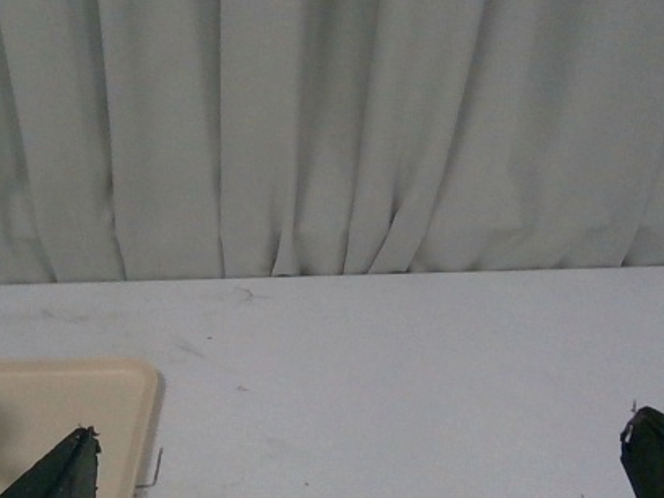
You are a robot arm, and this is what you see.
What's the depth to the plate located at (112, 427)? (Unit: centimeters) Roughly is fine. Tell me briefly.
Depth: 46 cm.
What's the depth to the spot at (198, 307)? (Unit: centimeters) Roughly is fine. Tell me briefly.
Depth: 62 cm.
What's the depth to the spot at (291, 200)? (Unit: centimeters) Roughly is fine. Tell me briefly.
Depth: 60 cm.
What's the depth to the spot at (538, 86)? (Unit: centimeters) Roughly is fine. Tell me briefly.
Depth: 57 cm.
